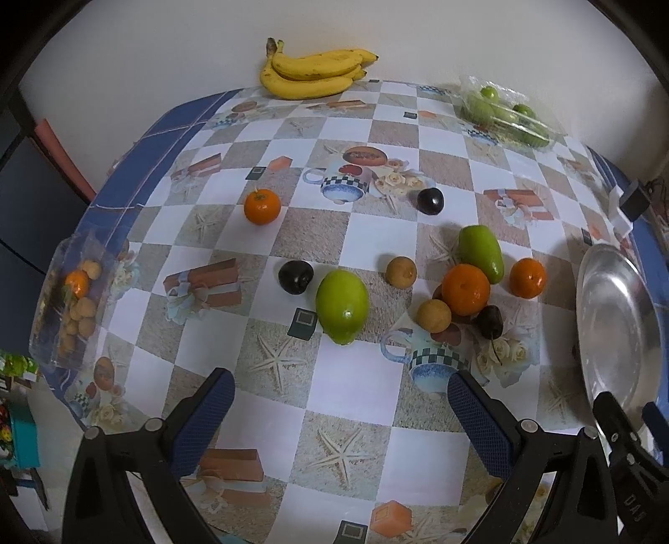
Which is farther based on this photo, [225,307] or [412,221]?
[412,221]

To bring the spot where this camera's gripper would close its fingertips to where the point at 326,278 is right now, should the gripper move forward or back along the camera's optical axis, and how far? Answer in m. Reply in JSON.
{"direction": "forward", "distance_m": 0.057}

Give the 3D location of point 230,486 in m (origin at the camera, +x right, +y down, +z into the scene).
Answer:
(-0.089, 0.157, 0.153)

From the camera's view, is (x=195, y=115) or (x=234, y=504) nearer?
(x=234, y=504)

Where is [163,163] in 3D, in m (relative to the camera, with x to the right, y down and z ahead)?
(-0.308, -0.230, 0.329)

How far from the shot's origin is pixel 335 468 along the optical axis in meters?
0.160

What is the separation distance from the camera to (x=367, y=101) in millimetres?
335

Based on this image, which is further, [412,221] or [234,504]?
[412,221]

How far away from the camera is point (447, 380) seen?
0.179m

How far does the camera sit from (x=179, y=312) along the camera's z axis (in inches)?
8.62

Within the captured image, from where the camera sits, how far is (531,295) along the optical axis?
180 millimetres

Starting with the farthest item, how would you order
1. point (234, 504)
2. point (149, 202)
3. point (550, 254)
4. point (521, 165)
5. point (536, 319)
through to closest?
point (149, 202), point (521, 165), point (550, 254), point (536, 319), point (234, 504)

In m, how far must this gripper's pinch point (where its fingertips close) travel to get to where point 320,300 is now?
0.060

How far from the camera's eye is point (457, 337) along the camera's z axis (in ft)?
0.627

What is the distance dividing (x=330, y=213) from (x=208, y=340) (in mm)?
168

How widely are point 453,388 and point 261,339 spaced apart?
154 millimetres

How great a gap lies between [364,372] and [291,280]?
0.091m

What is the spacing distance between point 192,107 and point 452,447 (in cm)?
77.0

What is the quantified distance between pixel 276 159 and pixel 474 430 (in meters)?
0.334

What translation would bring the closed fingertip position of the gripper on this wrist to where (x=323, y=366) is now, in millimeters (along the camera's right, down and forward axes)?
(-12, 20, 61)

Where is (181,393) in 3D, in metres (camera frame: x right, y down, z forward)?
(-0.142, 0.090, 0.189)

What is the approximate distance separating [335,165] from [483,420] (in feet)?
0.936

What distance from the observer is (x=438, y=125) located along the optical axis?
0.978 ft

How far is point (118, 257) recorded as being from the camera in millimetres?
258

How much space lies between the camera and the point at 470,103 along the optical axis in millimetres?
279

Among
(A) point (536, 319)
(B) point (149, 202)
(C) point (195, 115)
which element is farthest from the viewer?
(C) point (195, 115)

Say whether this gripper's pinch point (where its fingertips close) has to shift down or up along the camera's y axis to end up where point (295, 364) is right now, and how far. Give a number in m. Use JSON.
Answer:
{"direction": "down", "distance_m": 0.020}
